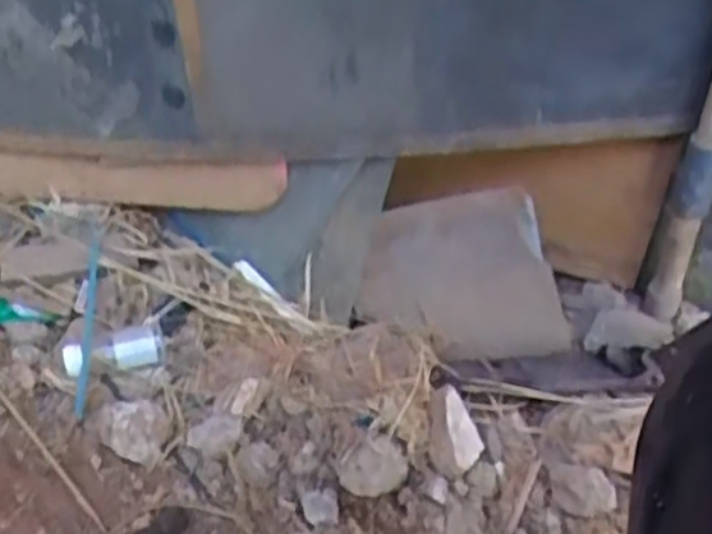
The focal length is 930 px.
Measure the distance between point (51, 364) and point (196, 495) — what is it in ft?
0.71

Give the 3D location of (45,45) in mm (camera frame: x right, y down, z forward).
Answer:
(-329, -235, 967)

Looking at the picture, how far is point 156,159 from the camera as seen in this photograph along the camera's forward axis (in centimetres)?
99.0

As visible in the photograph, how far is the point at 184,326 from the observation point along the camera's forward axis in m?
0.95

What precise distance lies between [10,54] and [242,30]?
302 millimetres

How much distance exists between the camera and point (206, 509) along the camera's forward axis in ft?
2.66

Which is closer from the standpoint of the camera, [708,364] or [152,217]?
[708,364]

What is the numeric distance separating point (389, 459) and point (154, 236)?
15.21 inches

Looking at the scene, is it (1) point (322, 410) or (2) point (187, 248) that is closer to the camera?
(1) point (322, 410)

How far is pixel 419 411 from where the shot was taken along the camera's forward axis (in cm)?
84.2

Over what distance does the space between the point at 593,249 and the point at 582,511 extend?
0.31m

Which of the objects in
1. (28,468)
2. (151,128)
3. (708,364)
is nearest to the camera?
(708,364)

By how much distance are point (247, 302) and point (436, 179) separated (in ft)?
0.76

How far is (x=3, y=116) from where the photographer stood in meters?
1.06

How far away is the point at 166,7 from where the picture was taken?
0.90m

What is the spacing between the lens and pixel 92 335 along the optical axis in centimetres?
90.4

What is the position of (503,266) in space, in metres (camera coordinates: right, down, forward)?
(0.147, -0.001, 0.935)

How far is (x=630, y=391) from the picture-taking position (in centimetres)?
88.9

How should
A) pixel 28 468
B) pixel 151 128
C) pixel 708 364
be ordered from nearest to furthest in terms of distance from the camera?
pixel 708 364
pixel 28 468
pixel 151 128

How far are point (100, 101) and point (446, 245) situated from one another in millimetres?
400

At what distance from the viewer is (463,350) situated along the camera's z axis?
0.94 meters

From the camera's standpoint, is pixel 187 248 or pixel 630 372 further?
pixel 187 248

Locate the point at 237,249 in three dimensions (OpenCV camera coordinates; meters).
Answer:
(-0.132, -0.019, 1.027)
